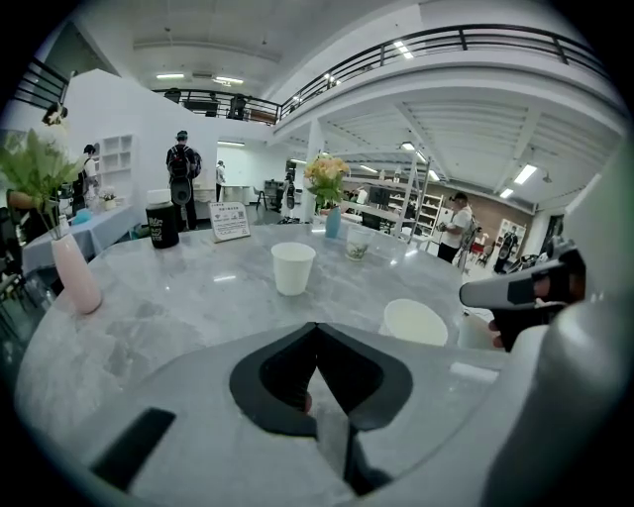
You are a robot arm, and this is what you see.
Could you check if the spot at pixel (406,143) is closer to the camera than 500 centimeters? yes
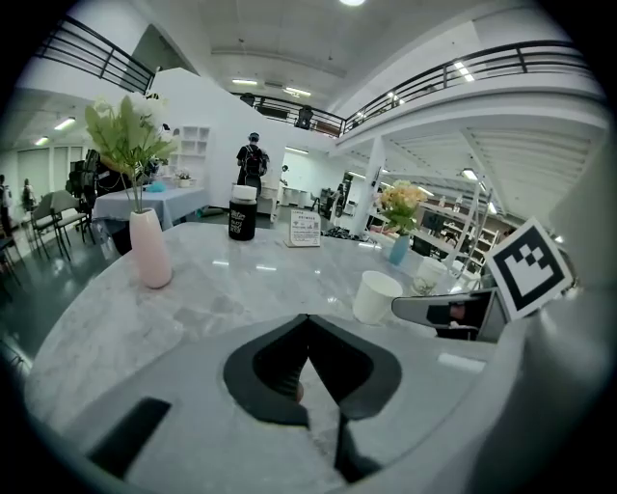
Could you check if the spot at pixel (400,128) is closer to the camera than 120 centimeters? no
